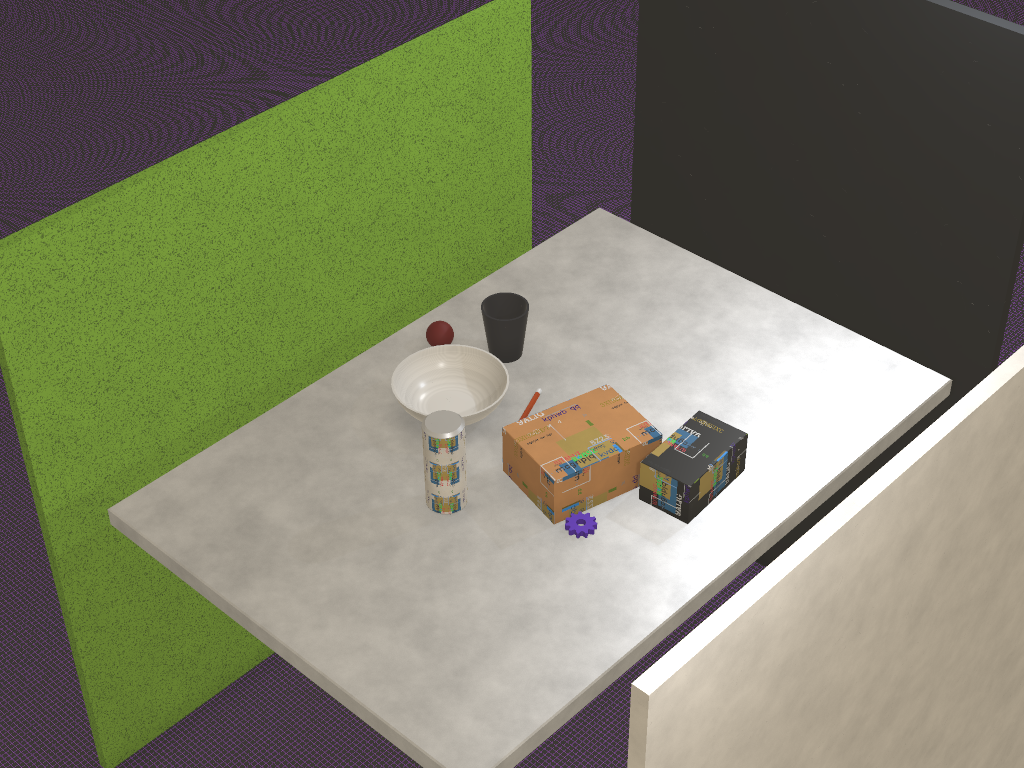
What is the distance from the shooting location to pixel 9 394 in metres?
2.21

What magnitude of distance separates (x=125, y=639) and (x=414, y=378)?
62.7 centimetres

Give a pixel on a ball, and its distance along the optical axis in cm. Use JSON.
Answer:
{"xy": [439, 333], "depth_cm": 241.5}

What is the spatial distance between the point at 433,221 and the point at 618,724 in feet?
2.78

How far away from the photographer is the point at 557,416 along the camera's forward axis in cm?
220.6

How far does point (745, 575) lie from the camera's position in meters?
2.99

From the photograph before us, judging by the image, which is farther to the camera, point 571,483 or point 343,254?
point 343,254

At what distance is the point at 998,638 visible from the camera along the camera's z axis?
2.22 meters

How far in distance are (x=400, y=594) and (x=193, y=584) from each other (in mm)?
260

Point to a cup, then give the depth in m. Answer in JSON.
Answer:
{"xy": [505, 325], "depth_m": 2.363}

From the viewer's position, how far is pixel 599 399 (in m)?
2.23

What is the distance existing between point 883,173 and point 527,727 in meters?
0.98

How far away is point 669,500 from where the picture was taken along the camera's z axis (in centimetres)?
215.4

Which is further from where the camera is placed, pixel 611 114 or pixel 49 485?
pixel 611 114

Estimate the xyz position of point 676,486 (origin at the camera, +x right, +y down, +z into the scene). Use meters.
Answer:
(0.203, 0.127, 2.132)

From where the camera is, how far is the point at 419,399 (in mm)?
2344

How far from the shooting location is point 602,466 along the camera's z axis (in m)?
2.15

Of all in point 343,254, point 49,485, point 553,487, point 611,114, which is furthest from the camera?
point 611,114

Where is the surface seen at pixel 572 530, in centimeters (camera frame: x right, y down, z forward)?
(7.5, 18.2, 213.8)
